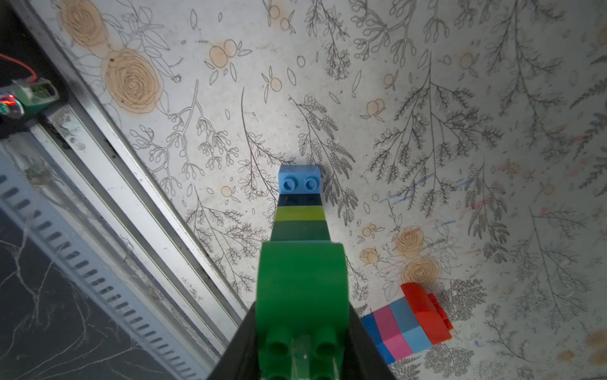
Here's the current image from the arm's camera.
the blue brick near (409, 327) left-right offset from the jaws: 0.102 m right.
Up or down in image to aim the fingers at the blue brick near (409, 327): Down.
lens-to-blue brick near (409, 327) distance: 0.199 m.
